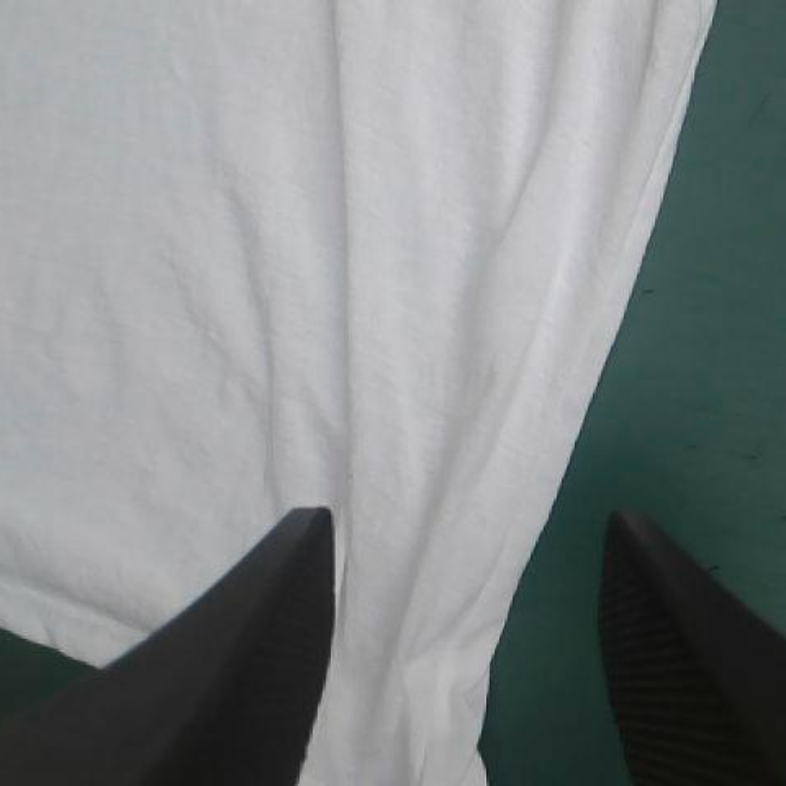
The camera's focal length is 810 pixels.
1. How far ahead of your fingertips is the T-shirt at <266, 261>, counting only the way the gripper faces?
8.2 in more.
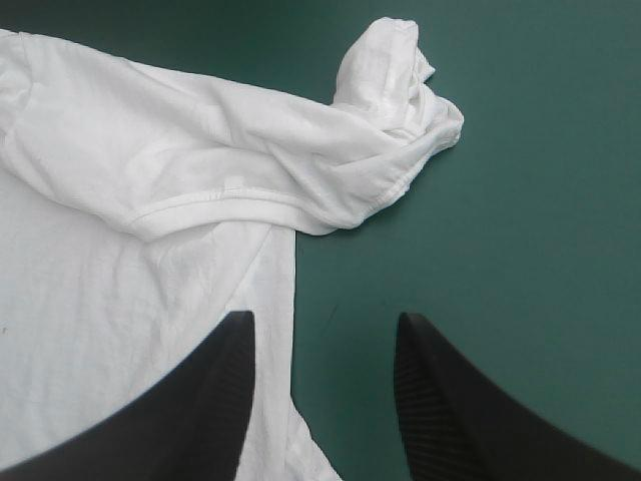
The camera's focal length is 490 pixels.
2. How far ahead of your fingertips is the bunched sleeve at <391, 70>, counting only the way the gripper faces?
11.3 in more.
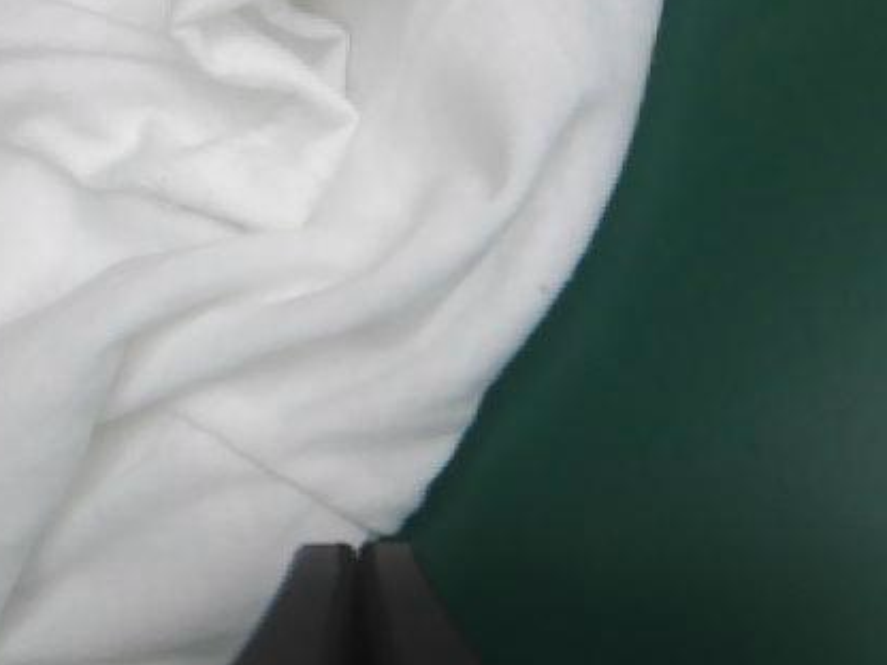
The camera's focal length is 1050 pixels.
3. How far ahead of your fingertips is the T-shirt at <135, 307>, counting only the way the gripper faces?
1.3 in more.
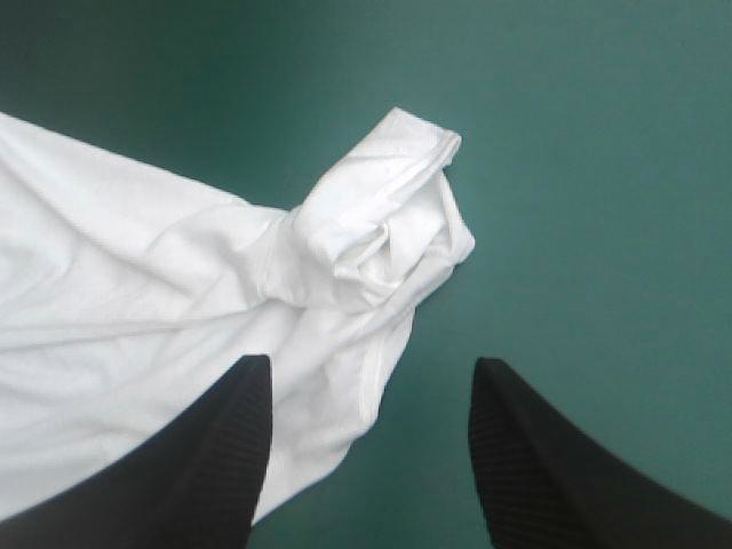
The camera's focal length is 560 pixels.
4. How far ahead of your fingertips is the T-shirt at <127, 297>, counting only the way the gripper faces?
8.2 in more.
